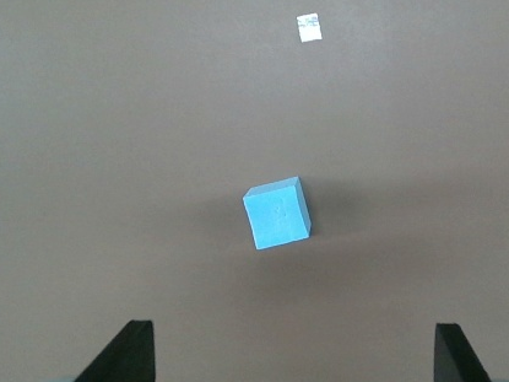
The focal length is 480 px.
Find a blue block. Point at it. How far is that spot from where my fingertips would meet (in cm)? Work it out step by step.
Where the fingertips would meet: pixel (296, 332), depth ≈ 16.4 cm
Blue block: pixel (277, 211), depth ≈ 52.9 cm
Ahead = object depth − fingertip depth = 52.9 − 16.4 = 36.5 cm
Right of the fingertips ≈ -4.4 cm
Down from the fingertips ≈ 0.3 cm
Straight-line distance = √(ahead² + right² + down²) = √(36.5² + (-4.4)² + 0.3²) = 36.8 cm
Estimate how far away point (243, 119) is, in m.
0.573
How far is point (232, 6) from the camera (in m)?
0.554
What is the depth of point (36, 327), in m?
0.614
